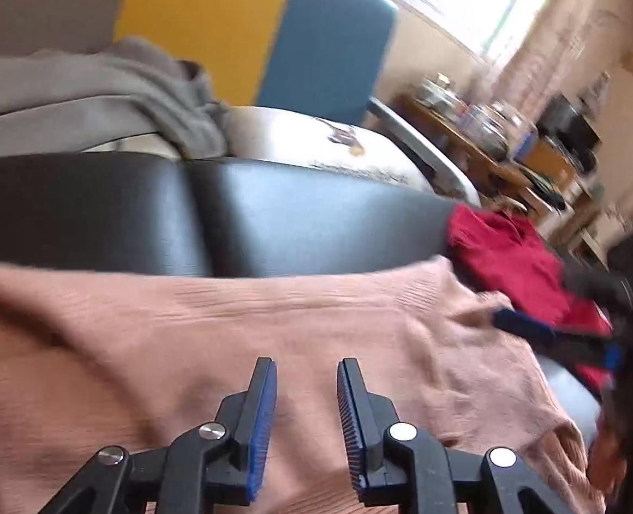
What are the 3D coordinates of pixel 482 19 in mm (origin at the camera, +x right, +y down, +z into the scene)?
(811, -1167, 1171)

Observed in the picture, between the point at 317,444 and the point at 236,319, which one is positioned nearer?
the point at 317,444

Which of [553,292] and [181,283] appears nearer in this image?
[181,283]

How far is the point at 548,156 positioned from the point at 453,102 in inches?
43.90

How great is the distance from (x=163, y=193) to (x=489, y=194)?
4.364 feet

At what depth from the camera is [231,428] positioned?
76mm

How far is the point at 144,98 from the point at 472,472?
1.960ft

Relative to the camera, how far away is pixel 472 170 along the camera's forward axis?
45.41 inches

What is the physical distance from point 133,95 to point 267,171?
335mm

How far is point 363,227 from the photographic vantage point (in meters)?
0.313

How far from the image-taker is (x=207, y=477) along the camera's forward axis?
60mm

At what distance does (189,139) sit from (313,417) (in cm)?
55.0

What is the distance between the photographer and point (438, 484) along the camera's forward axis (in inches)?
2.13

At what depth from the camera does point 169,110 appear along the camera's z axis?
49.6cm

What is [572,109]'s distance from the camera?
1761 mm

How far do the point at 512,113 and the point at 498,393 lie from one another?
60.75 inches

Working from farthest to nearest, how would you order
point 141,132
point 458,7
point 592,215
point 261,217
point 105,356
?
point 592,215 → point 458,7 → point 141,132 → point 261,217 → point 105,356

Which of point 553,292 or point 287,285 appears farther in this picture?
point 553,292

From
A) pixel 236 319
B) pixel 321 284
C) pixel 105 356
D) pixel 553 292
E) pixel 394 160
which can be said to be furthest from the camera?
pixel 394 160

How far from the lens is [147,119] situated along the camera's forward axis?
47.3 centimetres

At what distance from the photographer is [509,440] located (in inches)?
6.41

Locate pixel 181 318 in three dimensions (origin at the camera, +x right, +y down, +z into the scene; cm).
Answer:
(-6.0, 2.7, 13.8)

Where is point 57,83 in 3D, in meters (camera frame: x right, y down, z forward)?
(-0.400, -0.280, 0.350)
